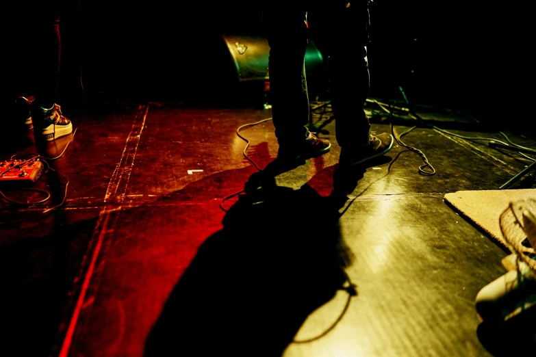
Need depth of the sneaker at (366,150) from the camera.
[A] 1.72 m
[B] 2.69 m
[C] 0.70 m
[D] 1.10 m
A
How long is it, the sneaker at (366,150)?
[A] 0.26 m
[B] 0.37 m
A
